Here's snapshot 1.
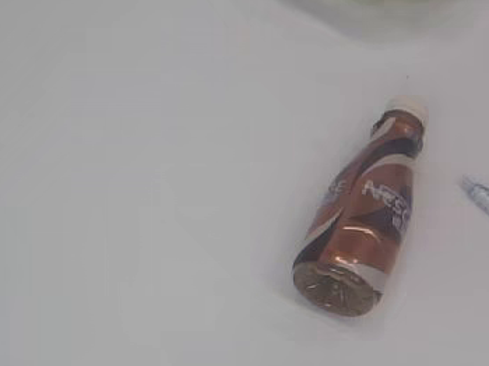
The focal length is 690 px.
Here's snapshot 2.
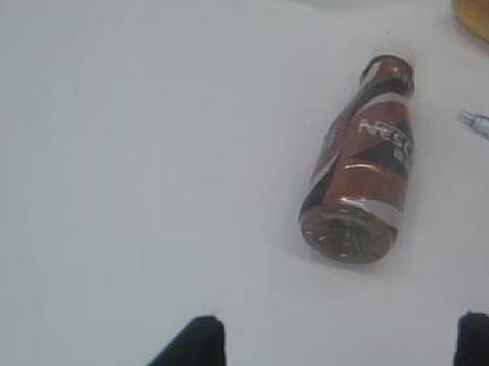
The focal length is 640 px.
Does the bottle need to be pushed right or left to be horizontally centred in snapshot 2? left
